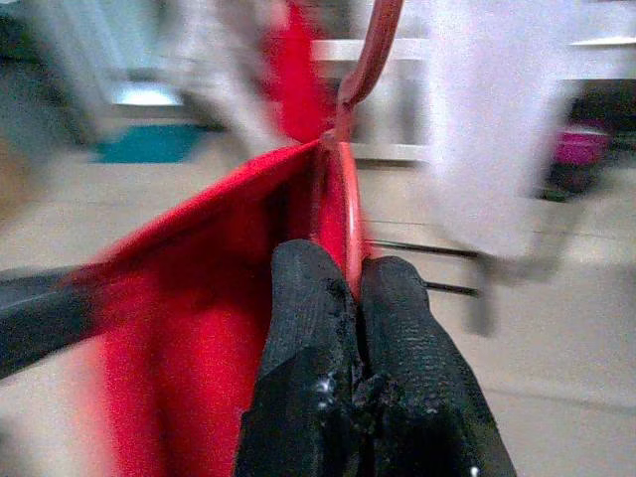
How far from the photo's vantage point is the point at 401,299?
0.07 metres

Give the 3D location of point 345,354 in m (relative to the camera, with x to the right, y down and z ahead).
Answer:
(0.005, 0.018, 0.061)

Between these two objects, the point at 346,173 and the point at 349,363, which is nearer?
the point at 349,363

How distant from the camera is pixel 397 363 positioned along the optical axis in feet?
0.20

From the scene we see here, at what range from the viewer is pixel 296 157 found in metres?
0.15

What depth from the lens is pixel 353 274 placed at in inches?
3.36

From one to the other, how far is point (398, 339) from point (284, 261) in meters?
0.03

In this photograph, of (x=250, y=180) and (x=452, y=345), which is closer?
(x=452, y=345)

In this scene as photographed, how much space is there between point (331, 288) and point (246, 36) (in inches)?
33.19

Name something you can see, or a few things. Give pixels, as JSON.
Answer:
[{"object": "red hanger", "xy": [350, 199]}]

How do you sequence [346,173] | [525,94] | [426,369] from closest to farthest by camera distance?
[426,369] → [346,173] → [525,94]

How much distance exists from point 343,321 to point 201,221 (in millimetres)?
94

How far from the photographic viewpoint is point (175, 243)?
0.15m

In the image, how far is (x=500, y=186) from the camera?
795 millimetres

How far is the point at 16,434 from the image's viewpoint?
920 millimetres

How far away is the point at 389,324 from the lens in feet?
0.22

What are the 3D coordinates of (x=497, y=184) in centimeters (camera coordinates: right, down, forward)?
(37.4, -10.8, 80.1)

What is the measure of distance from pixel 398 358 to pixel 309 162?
11.1cm
